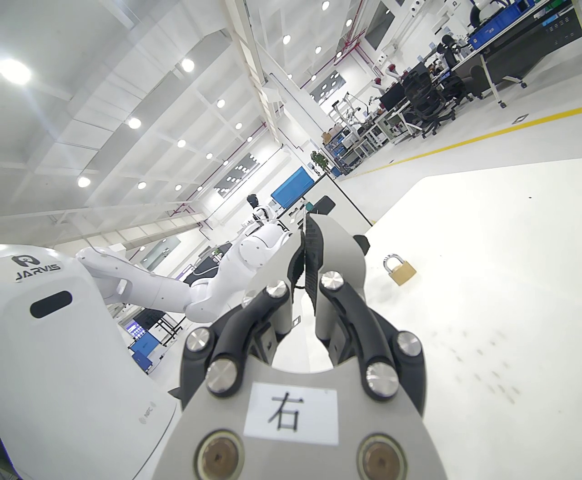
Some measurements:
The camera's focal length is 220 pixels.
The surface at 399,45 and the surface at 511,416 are 24.8 feet apart.
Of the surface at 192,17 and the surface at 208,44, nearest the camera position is the surface at 192,17.
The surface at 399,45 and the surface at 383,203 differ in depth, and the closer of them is the surface at 383,203.
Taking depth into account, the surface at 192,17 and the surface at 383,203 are 11.3 feet apart.
